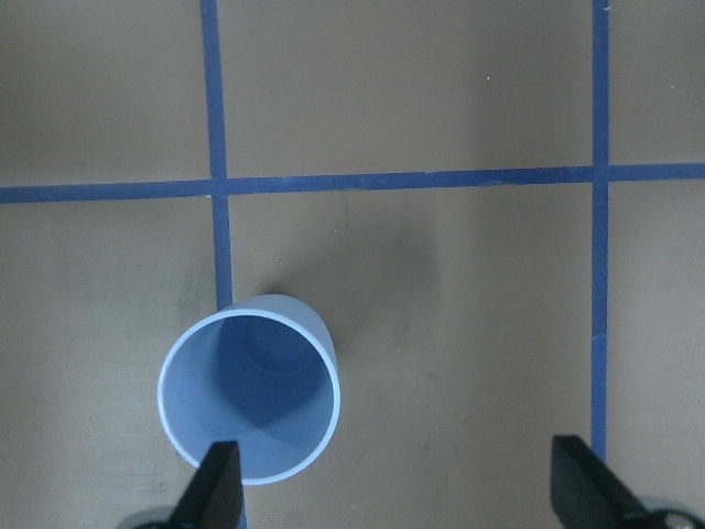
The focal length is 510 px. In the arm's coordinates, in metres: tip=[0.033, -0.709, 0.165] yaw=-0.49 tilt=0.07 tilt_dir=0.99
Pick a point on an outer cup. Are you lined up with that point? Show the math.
Outer cup: pixel (248, 377)
Spot straight below the gripper: (373, 345)
Gap right in the image ≈ -0.075 m
Gap up in the image ≈ -0.014 m
Image right, in the arm's axes = (cos(yaw), sin(yaw)) = (cos(-0.49), sin(-0.49)) = (0.882, -0.471)
Image up, in the arm's axes = (-sin(yaw), cos(yaw)) = (0.471, 0.882)
Move = gap right × image right + gap up × image up = -0.075 × (0.882, -0.471) + (-0.014) × (0.471, 0.882) = (-0.073, 0.023) m
Target = tip + move = (0.033, -0.709) + (-0.073, 0.023) = (-0.040, -0.686) m
Distance to move = √((-0.073)² + 0.023²) = 0.077 m
Lined up (within 0.02 m)? 0.077 ≥ 0.02, so no
